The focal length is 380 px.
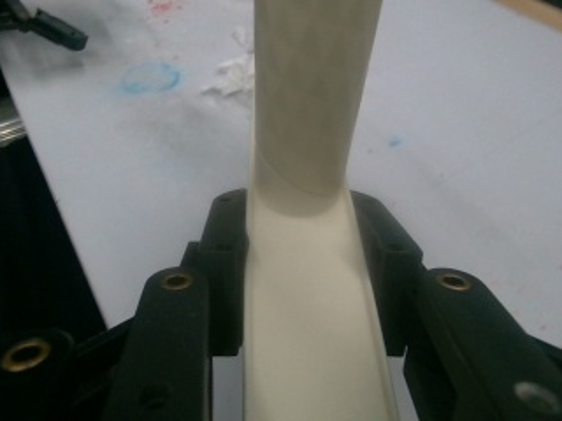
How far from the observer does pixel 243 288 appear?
82mm

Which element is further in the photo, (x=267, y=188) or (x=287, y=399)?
(x=267, y=188)

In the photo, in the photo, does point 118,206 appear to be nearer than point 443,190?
Yes

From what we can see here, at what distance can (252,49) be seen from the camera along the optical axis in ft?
1.172

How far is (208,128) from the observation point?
11.25 inches

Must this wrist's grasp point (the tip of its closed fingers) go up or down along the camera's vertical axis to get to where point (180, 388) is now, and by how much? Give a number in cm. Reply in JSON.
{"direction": "down", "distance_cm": 1.7}

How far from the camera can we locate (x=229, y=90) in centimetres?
31.7

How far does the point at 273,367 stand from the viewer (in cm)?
7.2

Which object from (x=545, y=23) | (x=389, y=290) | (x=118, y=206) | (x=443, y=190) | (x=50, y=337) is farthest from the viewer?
(x=545, y=23)

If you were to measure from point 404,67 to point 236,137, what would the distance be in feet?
0.588

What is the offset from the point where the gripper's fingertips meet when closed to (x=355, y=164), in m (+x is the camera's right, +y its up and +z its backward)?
(0.049, 0.039, -0.159)

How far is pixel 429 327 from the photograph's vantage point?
68 millimetres

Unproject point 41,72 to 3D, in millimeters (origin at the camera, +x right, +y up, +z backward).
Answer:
(-209, 120, -320)

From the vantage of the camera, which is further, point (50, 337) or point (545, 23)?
point (545, 23)

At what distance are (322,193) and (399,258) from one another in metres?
0.027

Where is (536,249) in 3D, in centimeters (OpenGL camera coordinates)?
(15.5, -2.4, -23.8)

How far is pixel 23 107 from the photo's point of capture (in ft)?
0.958

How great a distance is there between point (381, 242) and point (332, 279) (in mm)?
13

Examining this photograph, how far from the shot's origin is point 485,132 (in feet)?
0.992

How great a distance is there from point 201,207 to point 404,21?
31.3cm

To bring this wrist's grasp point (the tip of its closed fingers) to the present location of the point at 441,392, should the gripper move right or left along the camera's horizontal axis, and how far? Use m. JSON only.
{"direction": "right", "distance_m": 0.024}

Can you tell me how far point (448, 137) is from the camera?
29.6 cm

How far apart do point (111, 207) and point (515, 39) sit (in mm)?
416

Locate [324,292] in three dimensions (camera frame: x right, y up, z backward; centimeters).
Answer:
(0.9, -1.7, -8.2)

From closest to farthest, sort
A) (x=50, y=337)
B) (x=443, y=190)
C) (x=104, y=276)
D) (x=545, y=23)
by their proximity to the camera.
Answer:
(x=50, y=337), (x=104, y=276), (x=443, y=190), (x=545, y=23)

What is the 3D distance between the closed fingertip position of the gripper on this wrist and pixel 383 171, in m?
0.174

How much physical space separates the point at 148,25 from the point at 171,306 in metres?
0.390
